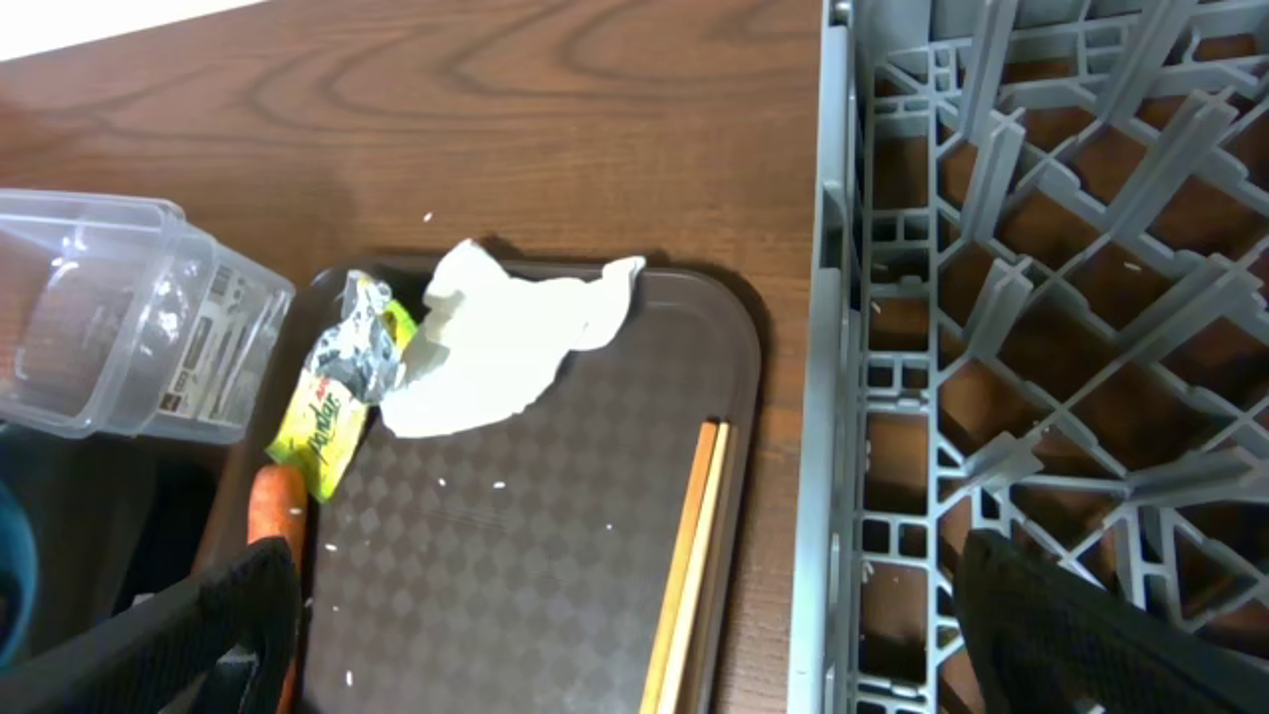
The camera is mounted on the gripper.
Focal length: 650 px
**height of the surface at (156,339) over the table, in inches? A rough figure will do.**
3 inches

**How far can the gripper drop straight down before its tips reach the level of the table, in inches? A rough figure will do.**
8 inches

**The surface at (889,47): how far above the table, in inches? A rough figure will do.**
1 inch

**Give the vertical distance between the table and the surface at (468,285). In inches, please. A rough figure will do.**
1 inch

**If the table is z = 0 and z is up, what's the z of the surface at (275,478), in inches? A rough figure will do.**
1 inch

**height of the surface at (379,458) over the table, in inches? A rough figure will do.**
0 inches

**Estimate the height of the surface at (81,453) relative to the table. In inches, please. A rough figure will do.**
3 inches

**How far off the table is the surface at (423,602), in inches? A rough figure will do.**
0 inches

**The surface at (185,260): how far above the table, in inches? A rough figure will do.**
3 inches

